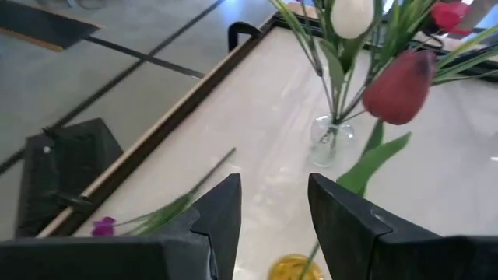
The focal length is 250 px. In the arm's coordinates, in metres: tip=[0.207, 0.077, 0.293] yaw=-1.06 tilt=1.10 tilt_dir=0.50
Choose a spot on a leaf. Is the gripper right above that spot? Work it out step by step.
Leaf: pixel (336, 72)
Spot straight below the gripper: below the picture
Offset right in the picture ≈ 0.085 m
Offset up in the picture ≈ 0.184 m
Picture right, in the arm's axes = (cos(yaw), sin(yaw)) = (cos(-1.06), sin(-1.06)) = (0.489, -0.872)
Picture up, in the arm's axes = (-sin(yaw), cos(yaw)) = (0.872, 0.489)
Move = offset right × picture right + offset up × picture up = 0.085 × (0.489, -0.872) + 0.184 × (0.872, 0.489) = (0.202, 0.016) m
New position = tip + move = (0.207, 0.077) + (0.202, 0.016) = (0.409, 0.093) m
Distance to move = √(0.202² + 0.016²) = 0.203 m
Lined up (within 0.02 m)? 0.203 ≥ 0.02, so no
